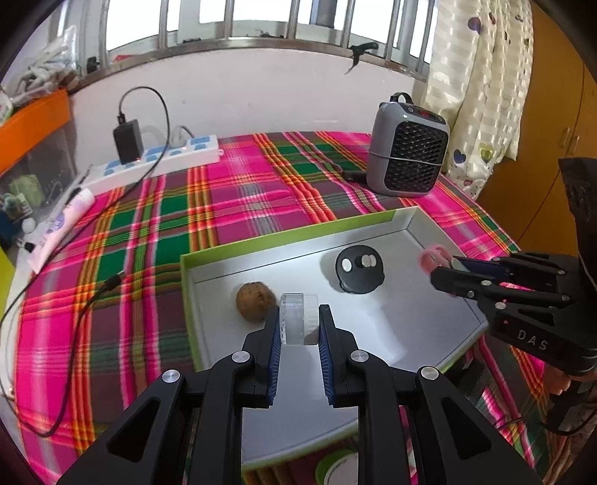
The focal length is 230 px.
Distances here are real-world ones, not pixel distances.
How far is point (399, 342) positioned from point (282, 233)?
0.128 metres

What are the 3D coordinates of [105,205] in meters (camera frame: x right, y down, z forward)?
(-0.283, -0.071, 0.243)

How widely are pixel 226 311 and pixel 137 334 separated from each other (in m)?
0.078

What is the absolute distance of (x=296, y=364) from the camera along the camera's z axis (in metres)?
0.143

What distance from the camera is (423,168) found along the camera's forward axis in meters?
0.262

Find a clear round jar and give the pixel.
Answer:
[299, 317]

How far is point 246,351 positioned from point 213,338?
0.081 meters

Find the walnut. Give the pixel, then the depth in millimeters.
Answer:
(253, 301), 150 millimeters

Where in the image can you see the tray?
[377, 220]

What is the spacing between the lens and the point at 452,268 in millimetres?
140

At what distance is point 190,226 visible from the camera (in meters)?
0.223

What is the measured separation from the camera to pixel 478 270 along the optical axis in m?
0.137

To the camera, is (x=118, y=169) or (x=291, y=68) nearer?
(x=118, y=169)

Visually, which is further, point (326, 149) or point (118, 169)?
point (326, 149)

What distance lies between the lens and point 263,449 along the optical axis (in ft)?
0.330

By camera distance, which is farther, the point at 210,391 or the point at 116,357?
the point at 116,357

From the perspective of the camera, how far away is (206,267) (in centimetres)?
17.4

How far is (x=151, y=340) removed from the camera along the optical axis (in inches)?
5.48

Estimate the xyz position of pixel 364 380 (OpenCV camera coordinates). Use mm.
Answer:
(22, 42, 66)

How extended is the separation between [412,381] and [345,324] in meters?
0.103
